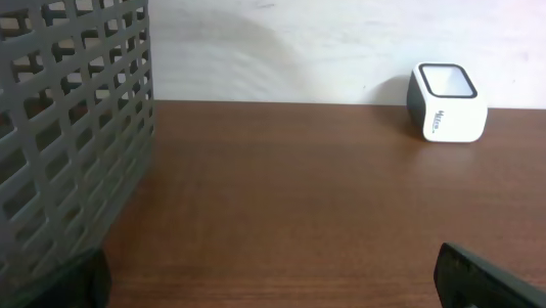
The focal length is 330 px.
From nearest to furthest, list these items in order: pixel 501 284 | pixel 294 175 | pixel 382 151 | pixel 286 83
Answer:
pixel 501 284, pixel 294 175, pixel 382 151, pixel 286 83

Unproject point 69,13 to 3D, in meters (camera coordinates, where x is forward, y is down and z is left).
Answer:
(0.221, -0.095, 0.138)

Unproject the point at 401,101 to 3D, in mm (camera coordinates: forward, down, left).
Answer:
(619, -98, -241)

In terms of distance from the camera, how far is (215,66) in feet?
2.008

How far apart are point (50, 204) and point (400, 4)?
0.549 m

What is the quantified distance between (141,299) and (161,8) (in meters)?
0.477

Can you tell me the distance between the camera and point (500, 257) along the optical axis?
32.0 centimetres

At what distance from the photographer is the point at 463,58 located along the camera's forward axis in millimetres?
568

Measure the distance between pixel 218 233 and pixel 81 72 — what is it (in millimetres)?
196

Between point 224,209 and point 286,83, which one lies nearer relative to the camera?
point 224,209

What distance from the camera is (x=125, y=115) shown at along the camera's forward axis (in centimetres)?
33.2

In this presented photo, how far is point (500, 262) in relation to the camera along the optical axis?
12.42 inches

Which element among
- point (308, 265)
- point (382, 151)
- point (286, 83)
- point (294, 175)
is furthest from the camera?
point (286, 83)

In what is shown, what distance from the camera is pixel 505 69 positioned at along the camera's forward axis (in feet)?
1.870

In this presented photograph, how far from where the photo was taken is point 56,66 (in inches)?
8.57

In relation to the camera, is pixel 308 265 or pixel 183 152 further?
pixel 183 152

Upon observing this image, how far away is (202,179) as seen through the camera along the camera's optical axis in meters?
0.427

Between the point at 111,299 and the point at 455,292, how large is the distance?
0.929 feet

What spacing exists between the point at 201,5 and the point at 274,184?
346mm

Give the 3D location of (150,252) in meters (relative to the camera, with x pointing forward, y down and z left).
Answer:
(0.325, 0.096, 0.119)

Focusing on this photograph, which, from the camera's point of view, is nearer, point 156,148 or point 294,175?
point 294,175

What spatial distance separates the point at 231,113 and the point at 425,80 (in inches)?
12.96

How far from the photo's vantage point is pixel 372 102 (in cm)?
62.5
